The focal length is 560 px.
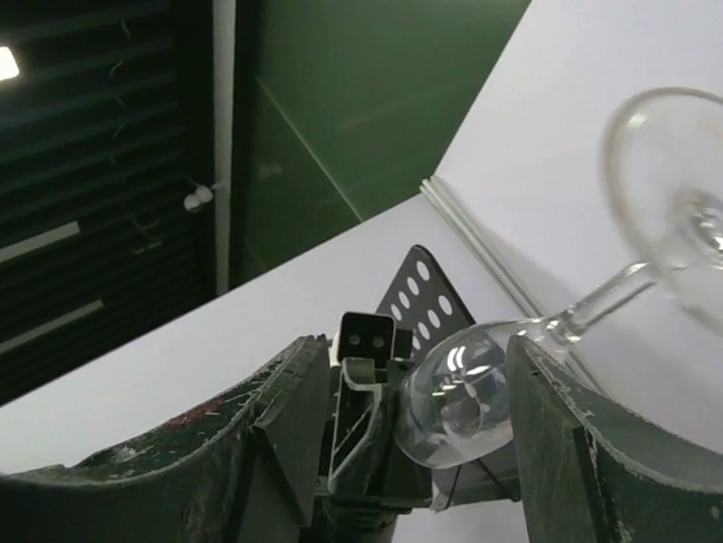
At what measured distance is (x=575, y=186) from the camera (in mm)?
882

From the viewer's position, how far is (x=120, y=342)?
134.50 inches

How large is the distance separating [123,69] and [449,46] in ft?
4.012

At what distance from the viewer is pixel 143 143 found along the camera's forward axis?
7.297ft

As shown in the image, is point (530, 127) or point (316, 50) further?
point (316, 50)

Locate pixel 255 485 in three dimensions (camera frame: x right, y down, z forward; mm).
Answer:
(-16, 33, 88)

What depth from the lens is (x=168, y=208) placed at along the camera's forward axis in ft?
8.722

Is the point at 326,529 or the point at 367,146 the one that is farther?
the point at 367,146

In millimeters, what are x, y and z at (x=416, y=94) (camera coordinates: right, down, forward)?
(131, -418, 1315)

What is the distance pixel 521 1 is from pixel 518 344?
1004mm

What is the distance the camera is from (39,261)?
8.068 ft

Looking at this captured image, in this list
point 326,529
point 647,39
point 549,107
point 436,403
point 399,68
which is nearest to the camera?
point 436,403

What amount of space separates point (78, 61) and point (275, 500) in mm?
1993

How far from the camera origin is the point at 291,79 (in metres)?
1.739

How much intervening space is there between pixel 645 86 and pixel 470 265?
1.659 ft

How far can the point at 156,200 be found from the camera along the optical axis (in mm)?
2564

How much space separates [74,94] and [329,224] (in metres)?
0.895

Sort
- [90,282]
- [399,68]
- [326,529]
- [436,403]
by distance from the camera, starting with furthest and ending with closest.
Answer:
1. [90,282]
2. [399,68]
3. [326,529]
4. [436,403]

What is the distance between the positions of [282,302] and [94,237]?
1.811m

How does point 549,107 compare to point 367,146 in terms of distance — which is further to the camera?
point 367,146

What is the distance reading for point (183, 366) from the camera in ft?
3.079

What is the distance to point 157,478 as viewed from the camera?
6.2 centimetres

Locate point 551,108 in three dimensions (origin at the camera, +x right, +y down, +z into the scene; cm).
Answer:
(29.7, -25.6, 85.0)
